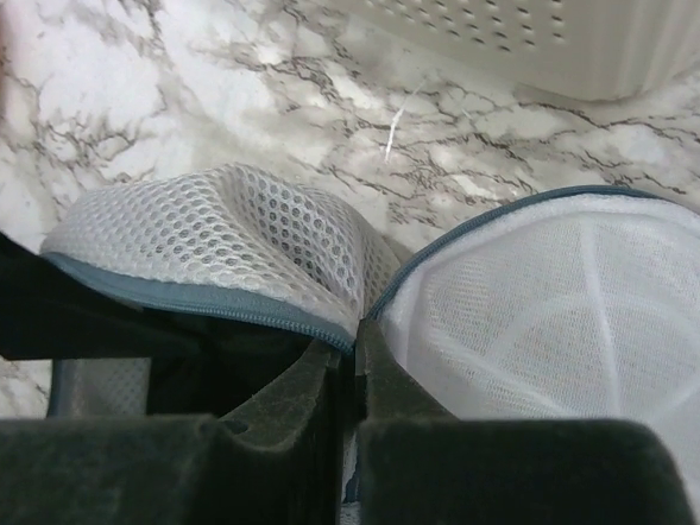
1. which is nearer, pixel <663, 315> or pixel <93, 122>
[1] pixel <663, 315>
[2] pixel <93, 122>
[1]
2. What's the camera depth reading for pixel <196, 231>?
[1] 3.1 in
[2] 6.1 in
[2]
3. distance from camera to pixel <117, 198>?
[1] 29.7 in
[2] 6.9 in
[3] 14.3 in
[4] 62.0 in
[2]
